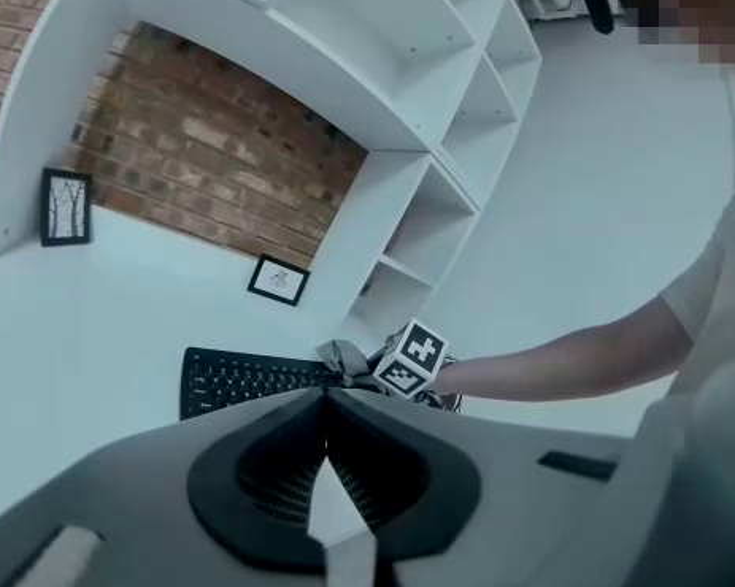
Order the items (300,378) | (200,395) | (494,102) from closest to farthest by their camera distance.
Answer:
(200,395), (300,378), (494,102)

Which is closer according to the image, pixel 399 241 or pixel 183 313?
pixel 183 313

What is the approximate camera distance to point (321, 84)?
0.363 m

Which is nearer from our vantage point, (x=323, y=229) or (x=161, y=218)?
(x=161, y=218)

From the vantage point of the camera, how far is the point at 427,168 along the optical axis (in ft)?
1.721

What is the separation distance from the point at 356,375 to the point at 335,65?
0.548 meters

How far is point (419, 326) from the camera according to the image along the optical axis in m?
0.346

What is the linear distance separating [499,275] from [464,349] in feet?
0.784

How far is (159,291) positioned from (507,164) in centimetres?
103.5

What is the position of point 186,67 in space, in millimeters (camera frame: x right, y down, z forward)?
(-400, -535, 316)

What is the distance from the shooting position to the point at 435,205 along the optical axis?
768 millimetres

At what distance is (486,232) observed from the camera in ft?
2.380

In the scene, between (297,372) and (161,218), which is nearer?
(297,372)

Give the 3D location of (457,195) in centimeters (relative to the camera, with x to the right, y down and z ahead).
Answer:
(24.5, -25.1, 60.0)

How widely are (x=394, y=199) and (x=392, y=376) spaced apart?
1.241 feet

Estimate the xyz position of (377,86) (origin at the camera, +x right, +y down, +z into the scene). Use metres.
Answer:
(0.051, -0.578, 0.543)

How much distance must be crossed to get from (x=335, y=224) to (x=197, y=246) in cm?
37.9

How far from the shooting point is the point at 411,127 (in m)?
0.418

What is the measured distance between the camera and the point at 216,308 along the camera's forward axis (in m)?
0.441

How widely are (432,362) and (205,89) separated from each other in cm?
74.5

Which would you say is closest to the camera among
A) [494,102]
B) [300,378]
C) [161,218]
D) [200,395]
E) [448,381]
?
[200,395]

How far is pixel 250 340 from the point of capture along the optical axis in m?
0.422

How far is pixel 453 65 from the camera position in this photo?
0.439 m
